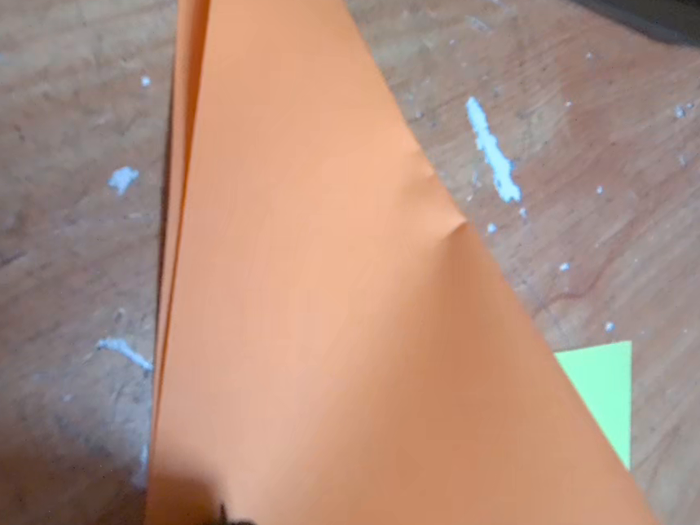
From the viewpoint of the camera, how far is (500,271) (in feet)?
0.48

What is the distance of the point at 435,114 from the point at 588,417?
0.309ft

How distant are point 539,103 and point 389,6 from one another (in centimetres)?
5.3

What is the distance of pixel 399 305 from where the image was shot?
121 millimetres

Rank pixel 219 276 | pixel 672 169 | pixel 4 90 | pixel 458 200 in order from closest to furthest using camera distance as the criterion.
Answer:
pixel 4 90 → pixel 219 276 → pixel 458 200 → pixel 672 169

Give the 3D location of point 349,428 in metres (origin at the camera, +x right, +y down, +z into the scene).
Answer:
(-0.001, 0.031, 0.113)

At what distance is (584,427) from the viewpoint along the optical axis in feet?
0.55

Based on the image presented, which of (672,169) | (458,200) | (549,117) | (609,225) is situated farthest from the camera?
(672,169)

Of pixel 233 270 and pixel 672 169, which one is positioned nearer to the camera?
pixel 233 270

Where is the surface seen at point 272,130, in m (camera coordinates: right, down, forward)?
(-0.015, -0.023, 0.099)

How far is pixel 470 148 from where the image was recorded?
0.447ft

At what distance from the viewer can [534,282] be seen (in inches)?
6.08

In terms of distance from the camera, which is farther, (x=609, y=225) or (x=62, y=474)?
(x=609, y=225)

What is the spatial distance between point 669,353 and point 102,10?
19.5cm

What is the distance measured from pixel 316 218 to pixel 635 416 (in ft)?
0.44

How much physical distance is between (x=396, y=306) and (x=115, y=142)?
0.215ft

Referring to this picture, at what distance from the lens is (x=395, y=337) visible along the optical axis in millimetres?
120

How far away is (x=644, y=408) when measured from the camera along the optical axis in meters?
0.19

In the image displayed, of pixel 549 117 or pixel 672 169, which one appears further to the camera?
pixel 672 169

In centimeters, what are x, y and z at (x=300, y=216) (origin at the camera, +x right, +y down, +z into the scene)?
(-1.0, -0.8, 10.3)

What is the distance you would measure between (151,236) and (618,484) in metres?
0.16

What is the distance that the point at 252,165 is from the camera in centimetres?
9.6

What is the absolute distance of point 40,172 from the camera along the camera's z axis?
73mm
